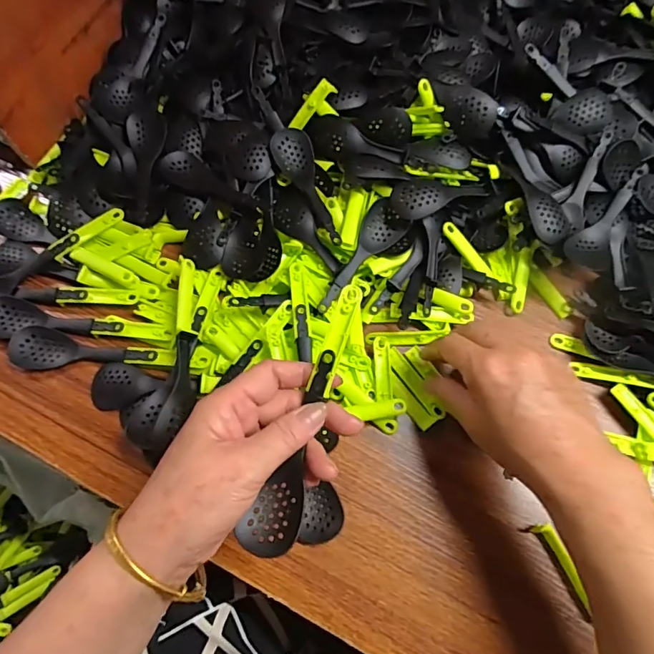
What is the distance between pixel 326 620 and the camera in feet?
1.132

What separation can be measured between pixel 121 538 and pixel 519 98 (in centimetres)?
50.5

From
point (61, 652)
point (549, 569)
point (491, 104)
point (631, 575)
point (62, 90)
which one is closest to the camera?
point (61, 652)

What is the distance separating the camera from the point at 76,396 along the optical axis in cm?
40.5

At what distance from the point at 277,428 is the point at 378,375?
0.518 feet

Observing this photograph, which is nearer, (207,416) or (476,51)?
(207,416)

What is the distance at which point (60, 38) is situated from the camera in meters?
0.454

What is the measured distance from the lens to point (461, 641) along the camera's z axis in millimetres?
345

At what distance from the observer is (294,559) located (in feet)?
1.175

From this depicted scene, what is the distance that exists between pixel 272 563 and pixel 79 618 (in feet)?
0.512

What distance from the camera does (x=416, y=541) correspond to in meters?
0.367

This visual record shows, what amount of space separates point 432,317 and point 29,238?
40.7 centimetres

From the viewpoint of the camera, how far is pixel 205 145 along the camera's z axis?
475 millimetres

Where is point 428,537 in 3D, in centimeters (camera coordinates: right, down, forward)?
(8.2, 16.9, 37.0)

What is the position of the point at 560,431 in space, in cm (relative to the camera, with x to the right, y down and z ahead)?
(14.8, 6.6, 29.0)

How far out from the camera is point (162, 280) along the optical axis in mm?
436

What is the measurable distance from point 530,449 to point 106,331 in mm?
361

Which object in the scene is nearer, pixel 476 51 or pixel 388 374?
pixel 388 374

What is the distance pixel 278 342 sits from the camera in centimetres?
39.2

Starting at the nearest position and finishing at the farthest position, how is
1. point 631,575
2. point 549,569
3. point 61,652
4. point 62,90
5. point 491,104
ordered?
point 61,652
point 631,575
point 549,569
point 491,104
point 62,90

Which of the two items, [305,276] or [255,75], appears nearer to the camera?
[305,276]

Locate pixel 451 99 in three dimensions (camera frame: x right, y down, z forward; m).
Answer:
(0.119, -0.219, 0.441)

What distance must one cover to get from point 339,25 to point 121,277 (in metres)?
0.359
